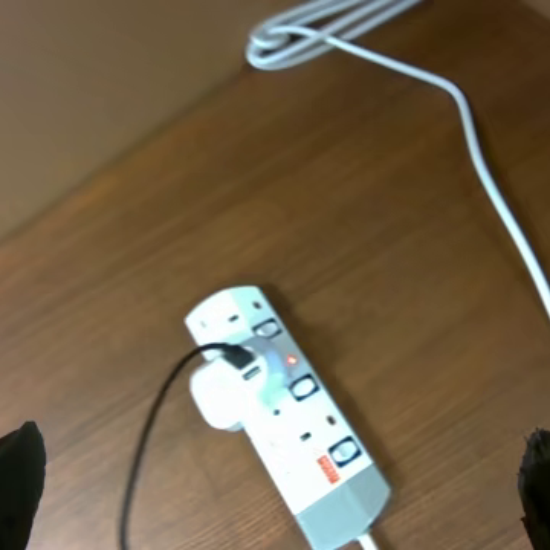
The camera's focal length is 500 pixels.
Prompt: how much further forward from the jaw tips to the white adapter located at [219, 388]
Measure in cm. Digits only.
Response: 21.1

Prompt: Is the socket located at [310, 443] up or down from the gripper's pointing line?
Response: down

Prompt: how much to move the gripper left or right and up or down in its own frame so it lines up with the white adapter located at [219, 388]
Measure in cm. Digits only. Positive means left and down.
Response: (4.6, 14.7)

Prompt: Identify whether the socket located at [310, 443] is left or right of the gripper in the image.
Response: right

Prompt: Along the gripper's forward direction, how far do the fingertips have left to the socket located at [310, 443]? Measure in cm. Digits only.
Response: 19.7

